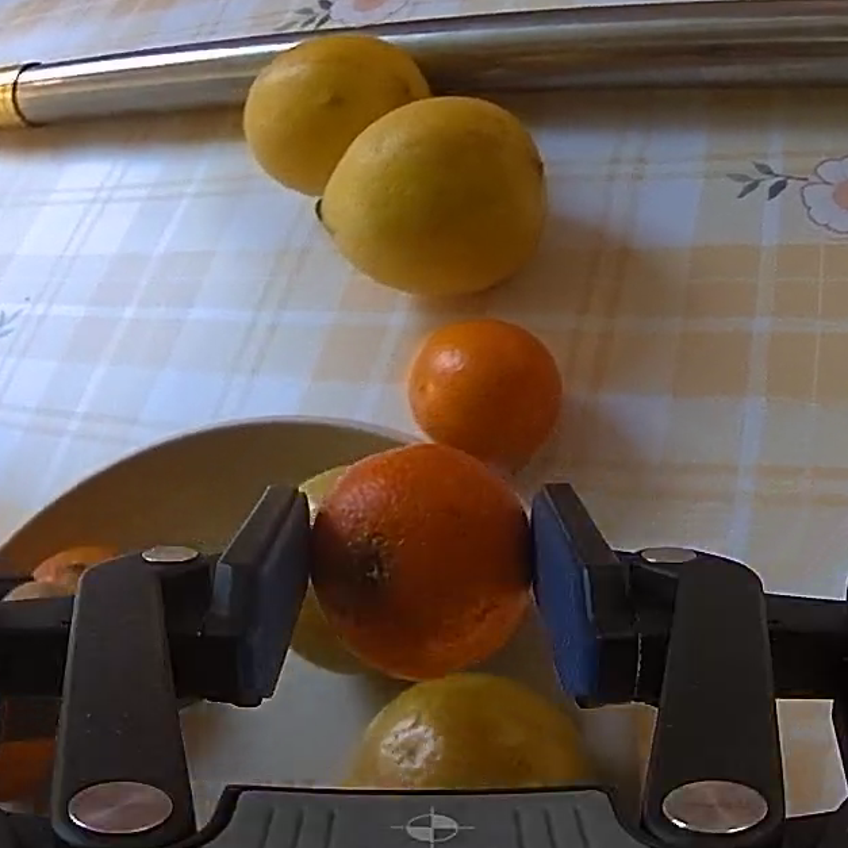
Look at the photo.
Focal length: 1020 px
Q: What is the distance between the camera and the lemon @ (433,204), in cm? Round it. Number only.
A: 26
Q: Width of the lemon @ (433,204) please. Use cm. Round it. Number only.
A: 6
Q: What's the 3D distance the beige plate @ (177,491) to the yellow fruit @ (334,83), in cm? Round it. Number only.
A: 13
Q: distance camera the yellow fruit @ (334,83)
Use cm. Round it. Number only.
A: 30
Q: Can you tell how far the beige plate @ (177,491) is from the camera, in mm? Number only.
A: 260
